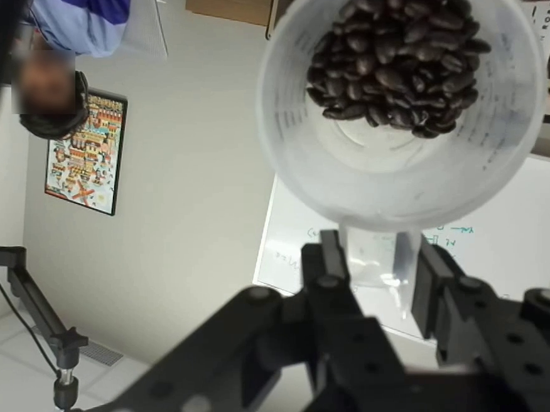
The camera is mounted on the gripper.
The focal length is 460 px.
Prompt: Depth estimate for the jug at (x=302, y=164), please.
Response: Approximately 15.9 centimeters

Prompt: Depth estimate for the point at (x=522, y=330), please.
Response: Approximately 9.9 centimeters

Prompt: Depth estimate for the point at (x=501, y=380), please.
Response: Approximately 8.5 centimeters

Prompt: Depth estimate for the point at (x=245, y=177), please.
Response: Approximately 242.4 centimeters

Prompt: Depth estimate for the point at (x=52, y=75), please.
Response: Approximately 142.4 centimeters

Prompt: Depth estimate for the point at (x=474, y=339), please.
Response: Approximately 9.8 centimeters

